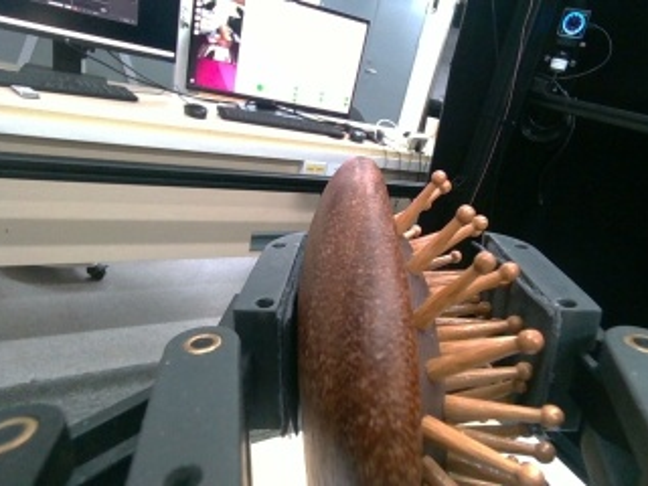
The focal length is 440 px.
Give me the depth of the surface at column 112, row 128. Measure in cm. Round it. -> 109 centimeters.
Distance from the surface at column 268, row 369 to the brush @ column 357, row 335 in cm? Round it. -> 2 centimeters.
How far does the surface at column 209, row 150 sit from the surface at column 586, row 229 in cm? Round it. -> 108 centimeters.
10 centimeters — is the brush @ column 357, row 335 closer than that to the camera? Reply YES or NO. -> YES.
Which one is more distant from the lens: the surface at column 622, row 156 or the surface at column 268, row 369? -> The surface at column 622, row 156.
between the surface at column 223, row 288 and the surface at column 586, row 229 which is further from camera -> The surface at column 223, row 288.
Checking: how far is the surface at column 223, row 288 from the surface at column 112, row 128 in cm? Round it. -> 92 centimeters.
